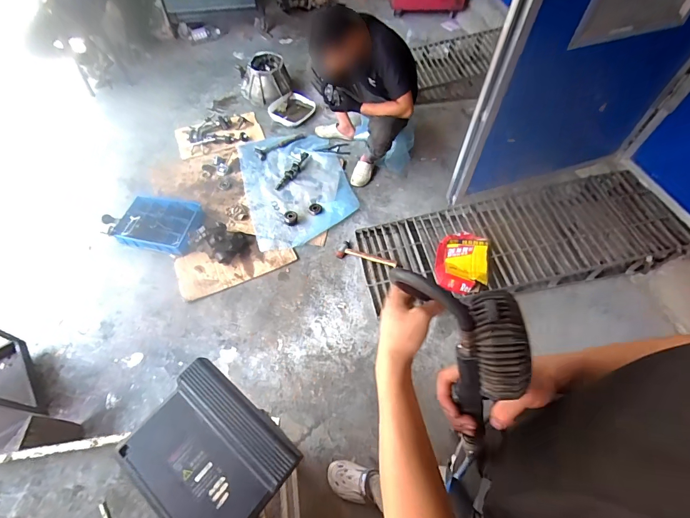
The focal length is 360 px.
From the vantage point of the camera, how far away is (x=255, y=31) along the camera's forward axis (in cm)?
181.2

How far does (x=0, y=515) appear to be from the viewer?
1.907 feet

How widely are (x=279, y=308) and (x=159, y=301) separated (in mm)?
479

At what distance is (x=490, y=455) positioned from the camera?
0.444m

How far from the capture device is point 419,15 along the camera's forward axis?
1494 millimetres

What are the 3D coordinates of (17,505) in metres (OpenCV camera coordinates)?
(-0.540, 0.406, 0.590)

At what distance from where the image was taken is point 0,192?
5.321 ft

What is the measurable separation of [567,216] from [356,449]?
1.205m

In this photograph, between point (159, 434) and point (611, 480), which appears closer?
point (611, 480)

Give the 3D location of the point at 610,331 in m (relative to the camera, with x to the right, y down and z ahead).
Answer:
(0.983, 0.267, 1.327)

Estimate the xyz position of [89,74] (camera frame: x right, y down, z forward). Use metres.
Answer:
(-1.216, -0.877, 1.702)

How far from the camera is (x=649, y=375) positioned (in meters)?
0.254

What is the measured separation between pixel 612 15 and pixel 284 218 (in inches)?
49.58

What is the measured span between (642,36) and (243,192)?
148.1cm

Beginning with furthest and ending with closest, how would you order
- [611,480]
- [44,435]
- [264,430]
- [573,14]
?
[44,435] > [573,14] > [264,430] > [611,480]

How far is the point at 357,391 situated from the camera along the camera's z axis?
131.4 cm

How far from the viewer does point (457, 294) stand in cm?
142.0

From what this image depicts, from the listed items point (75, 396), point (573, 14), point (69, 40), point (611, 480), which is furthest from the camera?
point (69, 40)

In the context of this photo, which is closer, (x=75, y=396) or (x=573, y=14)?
(x=573, y=14)

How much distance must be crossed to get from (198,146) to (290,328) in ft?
3.239

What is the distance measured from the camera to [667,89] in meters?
1.081

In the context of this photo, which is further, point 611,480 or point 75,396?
point 75,396

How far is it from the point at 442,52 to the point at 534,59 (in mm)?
741
